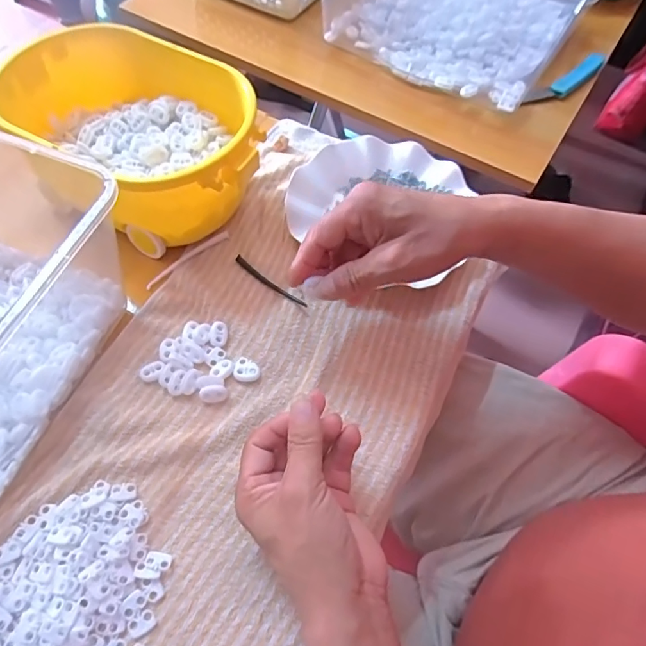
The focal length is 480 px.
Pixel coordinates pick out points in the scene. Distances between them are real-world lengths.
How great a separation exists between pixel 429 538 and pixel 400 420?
0.153m

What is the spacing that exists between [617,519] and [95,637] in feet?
1.144

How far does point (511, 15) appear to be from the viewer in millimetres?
662

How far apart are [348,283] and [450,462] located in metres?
0.220

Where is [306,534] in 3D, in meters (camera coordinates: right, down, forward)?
(-0.010, 0.118, 0.258)

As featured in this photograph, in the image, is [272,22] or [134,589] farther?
[272,22]

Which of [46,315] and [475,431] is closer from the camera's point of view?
[46,315]

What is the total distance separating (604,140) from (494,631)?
1.446 metres

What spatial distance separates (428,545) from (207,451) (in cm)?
24.9

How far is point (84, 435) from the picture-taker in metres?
0.358

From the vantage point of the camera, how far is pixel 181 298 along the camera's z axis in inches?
16.84

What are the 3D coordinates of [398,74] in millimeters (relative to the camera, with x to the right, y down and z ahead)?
(87, -297, 615)

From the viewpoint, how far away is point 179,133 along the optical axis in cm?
46.4

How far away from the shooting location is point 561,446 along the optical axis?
447mm

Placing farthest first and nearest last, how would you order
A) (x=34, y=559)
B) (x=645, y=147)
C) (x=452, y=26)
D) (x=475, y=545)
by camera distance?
(x=645, y=147)
(x=452, y=26)
(x=475, y=545)
(x=34, y=559)

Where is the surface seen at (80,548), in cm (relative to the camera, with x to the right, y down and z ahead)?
(-17.0, 15.8, 30.9)

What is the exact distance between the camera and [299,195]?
0.485m

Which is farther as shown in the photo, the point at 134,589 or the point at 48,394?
the point at 48,394

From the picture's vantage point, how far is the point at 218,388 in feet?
1.235

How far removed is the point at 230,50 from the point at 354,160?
0.256 meters

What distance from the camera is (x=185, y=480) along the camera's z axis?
0.349m

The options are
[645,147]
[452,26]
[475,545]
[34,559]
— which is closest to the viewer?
[34,559]

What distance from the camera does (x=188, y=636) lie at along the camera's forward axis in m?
0.298
